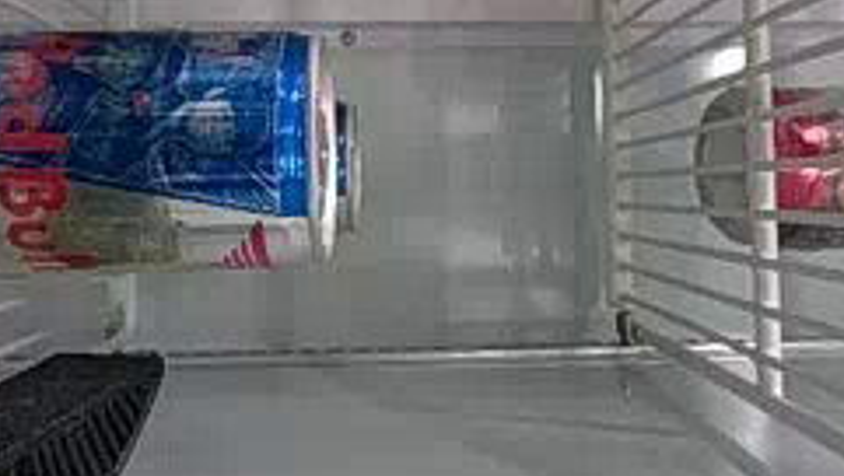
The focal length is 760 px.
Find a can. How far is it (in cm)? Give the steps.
Position in the image: (29, 152)
Edges: (63, 33), (68, 267)
Apparent span = √((68 - 63)² + (267 - 33)²) = 234 px
True span ≈ 4.8 cm
Distance from the camera = focal length · true span / apparent span = 760 · 4.8 / 234 = 15.6 cm
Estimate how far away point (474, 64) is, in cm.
44.4
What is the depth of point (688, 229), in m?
0.436
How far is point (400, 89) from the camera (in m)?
0.443
